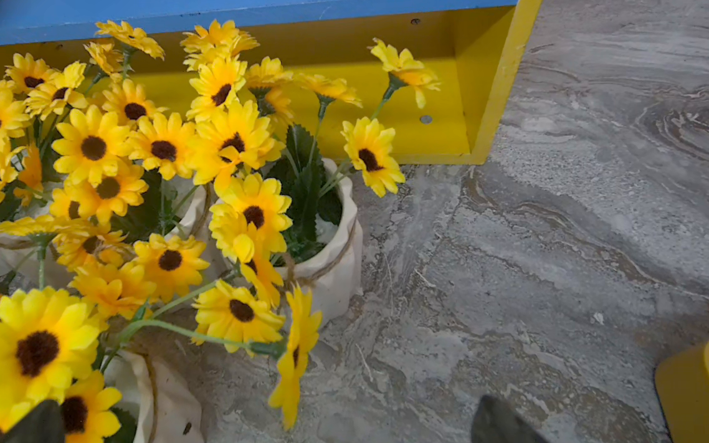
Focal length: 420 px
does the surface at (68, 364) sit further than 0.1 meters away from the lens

yes

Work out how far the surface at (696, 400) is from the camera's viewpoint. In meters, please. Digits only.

0.250

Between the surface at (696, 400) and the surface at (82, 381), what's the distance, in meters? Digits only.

0.285

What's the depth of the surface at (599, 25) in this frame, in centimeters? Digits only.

44.3

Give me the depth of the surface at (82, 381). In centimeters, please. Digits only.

14.7

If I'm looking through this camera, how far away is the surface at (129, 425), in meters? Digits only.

0.191

